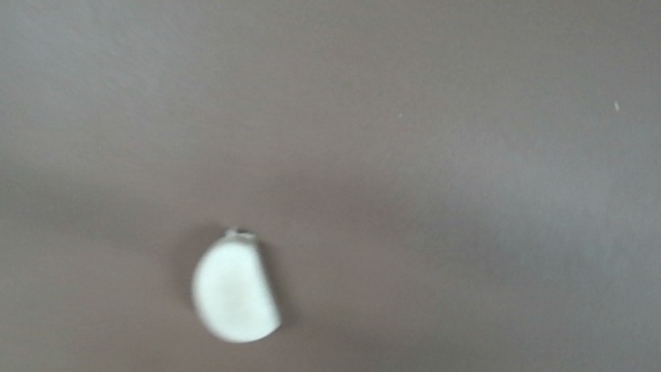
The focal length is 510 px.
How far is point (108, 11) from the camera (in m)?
0.294
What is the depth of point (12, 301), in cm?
33.9
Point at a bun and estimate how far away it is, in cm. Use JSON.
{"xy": [236, 292], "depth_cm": 31.2}
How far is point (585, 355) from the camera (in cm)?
36.2
